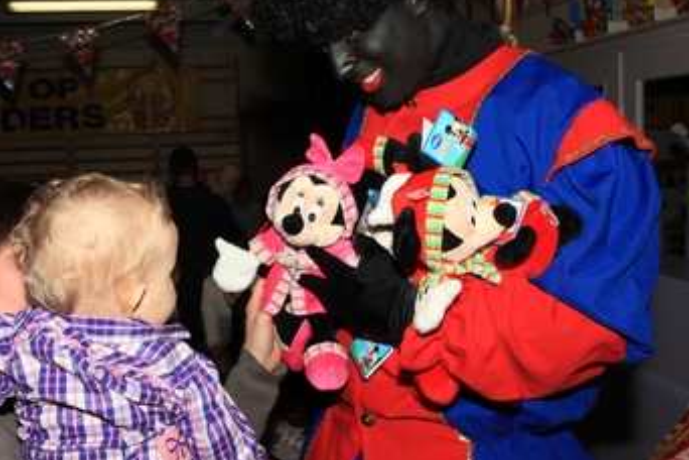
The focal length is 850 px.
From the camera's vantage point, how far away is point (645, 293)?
1302mm

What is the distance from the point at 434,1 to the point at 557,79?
26cm

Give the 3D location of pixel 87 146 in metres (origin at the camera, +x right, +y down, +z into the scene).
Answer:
(-3.39, -1.10, 11.03)

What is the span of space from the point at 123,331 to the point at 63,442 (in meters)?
0.17

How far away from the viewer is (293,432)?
1.94m

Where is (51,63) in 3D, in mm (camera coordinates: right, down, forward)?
(-3769, -2136, 10681)

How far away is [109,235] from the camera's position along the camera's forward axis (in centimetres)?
115

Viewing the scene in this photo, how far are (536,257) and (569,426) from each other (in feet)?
1.46

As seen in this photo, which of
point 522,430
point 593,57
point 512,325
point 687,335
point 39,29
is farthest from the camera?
point 39,29

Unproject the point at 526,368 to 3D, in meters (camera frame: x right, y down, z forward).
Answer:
(0.26, 0.19, 1.23)

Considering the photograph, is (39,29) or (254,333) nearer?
(254,333)

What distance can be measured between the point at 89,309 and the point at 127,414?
0.50 ft

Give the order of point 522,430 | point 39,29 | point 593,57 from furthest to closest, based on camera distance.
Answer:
point 39,29, point 593,57, point 522,430

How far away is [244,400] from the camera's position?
149 centimetres

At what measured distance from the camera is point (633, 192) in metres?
1.30

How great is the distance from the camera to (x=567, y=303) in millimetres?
1239

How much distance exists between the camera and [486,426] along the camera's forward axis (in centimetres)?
143

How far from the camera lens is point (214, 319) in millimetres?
5421

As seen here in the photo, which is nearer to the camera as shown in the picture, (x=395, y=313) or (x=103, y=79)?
(x=395, y=313)

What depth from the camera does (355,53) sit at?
1468 mm

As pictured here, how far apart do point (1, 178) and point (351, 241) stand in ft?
2.13

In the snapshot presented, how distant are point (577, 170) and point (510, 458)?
0.49m

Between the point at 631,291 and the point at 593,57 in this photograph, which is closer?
the point at 631,291
